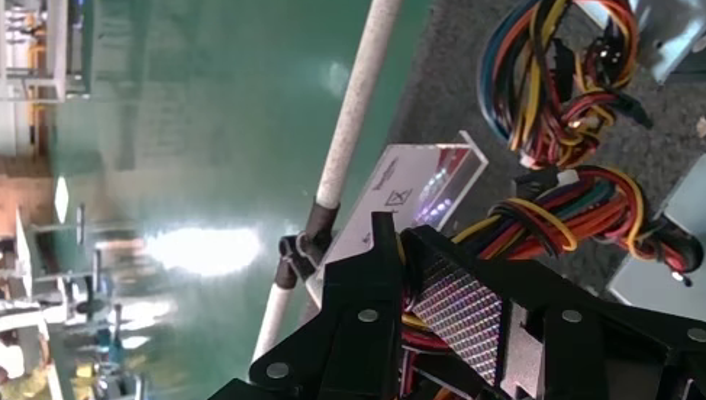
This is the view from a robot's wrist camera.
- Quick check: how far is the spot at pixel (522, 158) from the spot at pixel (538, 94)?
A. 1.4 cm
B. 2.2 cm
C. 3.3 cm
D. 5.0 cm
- C
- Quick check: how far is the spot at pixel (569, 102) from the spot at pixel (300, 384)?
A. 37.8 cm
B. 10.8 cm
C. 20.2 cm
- C
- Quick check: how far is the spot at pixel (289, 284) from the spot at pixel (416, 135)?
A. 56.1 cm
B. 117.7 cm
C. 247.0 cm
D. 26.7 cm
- D
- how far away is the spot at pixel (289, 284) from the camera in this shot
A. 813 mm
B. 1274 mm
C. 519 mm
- A
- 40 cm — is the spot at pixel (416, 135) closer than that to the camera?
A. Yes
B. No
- B
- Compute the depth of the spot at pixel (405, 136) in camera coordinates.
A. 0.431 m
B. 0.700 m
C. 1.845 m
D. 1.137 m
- B
